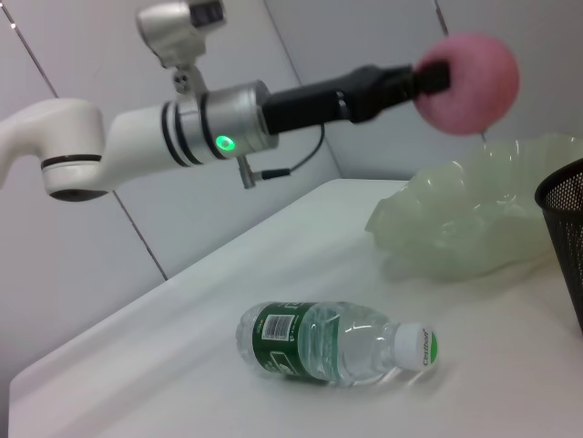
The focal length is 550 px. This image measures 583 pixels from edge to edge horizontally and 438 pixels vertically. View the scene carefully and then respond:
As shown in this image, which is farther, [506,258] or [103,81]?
[103,81]

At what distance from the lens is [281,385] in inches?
18.53

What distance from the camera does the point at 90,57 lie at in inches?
31.81

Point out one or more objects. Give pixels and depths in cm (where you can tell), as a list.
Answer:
- plate [473,214]: 59.8 cm
- peach [467,84]

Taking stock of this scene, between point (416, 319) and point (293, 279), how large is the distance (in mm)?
223

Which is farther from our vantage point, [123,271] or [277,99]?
[123,271]

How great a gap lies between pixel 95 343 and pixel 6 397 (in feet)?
0.54

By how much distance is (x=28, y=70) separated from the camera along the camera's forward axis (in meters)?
0.77

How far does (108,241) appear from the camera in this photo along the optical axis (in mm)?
852

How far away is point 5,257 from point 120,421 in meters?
0.38

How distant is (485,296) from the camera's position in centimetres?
45.8

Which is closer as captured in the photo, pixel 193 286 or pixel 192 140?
pixel 192 140

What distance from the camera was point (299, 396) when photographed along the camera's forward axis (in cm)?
44.4

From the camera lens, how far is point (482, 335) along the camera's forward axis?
1.356 feet

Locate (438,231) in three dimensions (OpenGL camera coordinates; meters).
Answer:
(0.154, -0.012, -0.603)

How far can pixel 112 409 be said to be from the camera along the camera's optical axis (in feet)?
1.86

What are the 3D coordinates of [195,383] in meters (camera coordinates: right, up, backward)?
(-0.099, -0.159, -0.540)

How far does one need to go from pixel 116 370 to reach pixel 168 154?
0.31m
